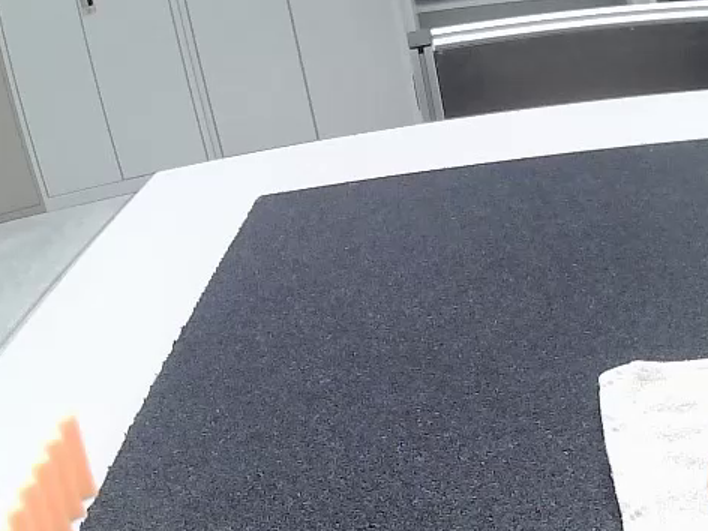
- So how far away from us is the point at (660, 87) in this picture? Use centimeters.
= 138.4
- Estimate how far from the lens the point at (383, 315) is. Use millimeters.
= 595
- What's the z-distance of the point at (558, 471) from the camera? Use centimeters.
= 40.2
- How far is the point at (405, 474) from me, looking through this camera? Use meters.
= 0.428
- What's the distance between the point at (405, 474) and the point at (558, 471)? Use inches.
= 3.2
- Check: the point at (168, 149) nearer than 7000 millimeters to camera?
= Yep.
